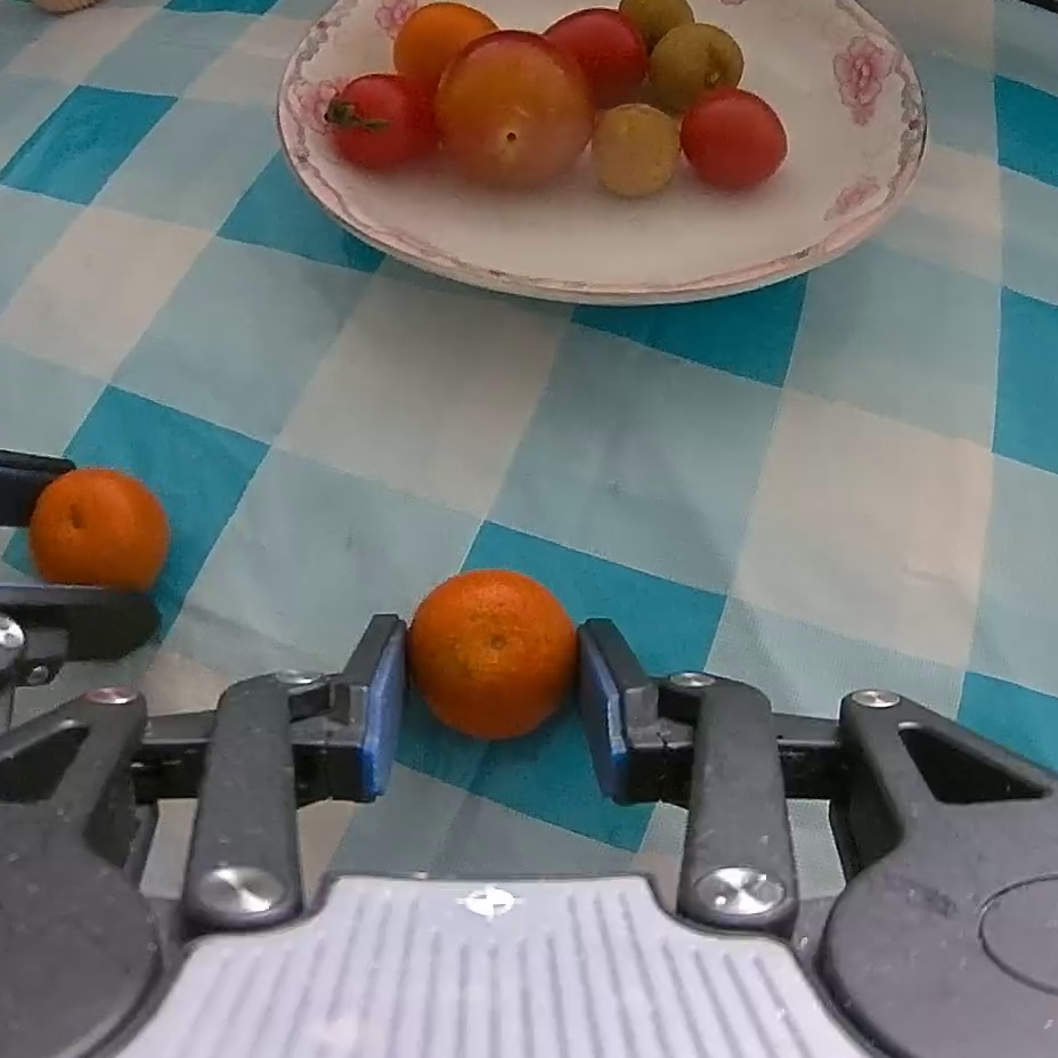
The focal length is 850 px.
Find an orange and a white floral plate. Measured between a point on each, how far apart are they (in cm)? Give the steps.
Orange: at (493, 645), depth ≈ 13.3 cm
White floral plate: at (822, 58), depth ≈ 23.5 cm
Offset in the image plane ≈ 18.8 cm
Depth offset = 23.5 − 13.3 = 10.2 cm
Total distance = √(offset in the image plane² + depth offset²) = √(18.8² + 10.2²) = 21.4 cm
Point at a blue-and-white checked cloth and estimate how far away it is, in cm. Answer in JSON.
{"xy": [993, 465], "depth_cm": 18.2}
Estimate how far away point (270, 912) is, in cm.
5.5
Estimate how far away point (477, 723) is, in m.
0.135
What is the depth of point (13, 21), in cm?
33.1
